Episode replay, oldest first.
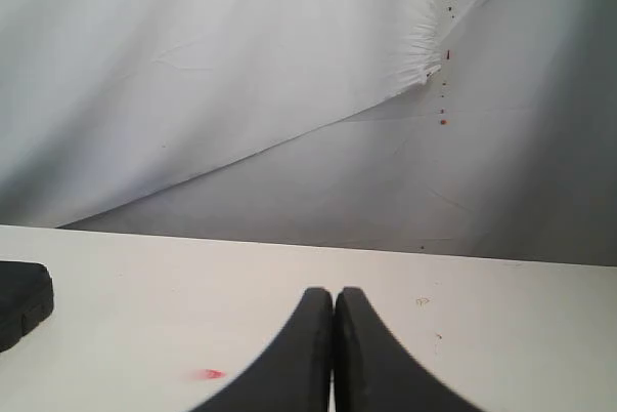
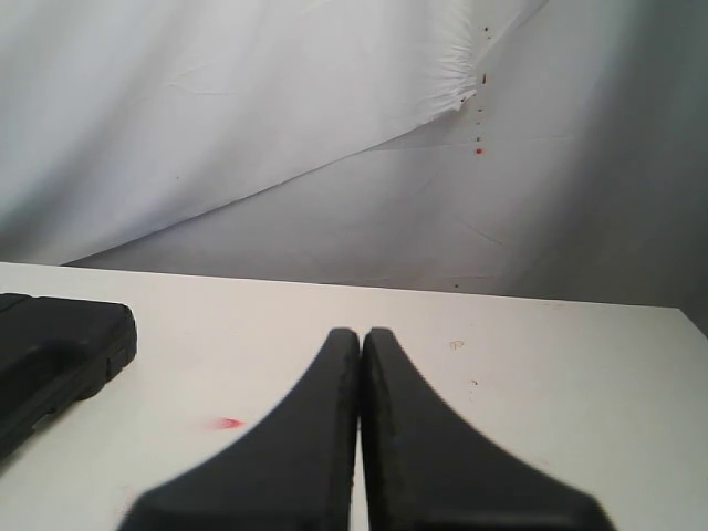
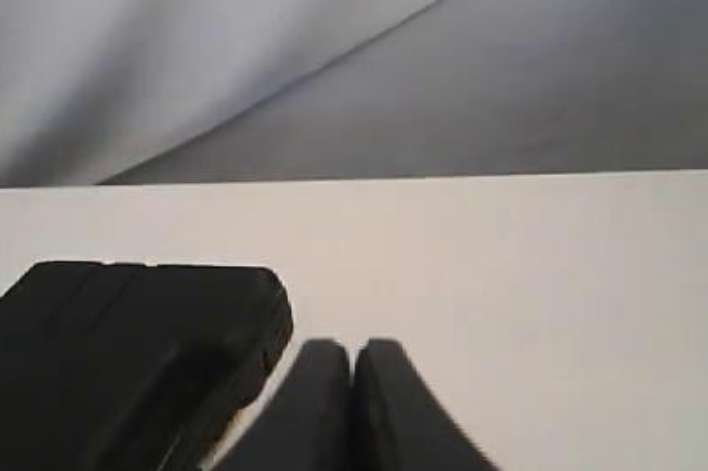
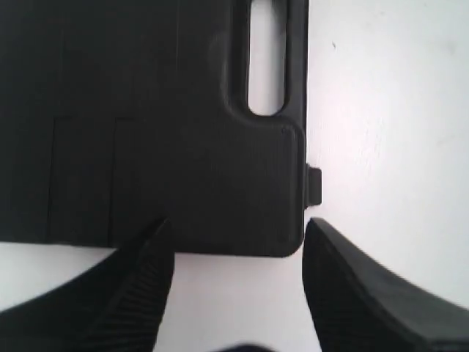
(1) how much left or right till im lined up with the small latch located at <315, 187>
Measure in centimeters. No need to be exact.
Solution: right by 6
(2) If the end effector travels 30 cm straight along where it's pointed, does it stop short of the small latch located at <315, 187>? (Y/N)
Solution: N.
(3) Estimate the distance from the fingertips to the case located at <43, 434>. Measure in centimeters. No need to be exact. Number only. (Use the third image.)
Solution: 44
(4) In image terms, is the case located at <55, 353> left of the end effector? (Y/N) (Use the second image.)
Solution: Y.
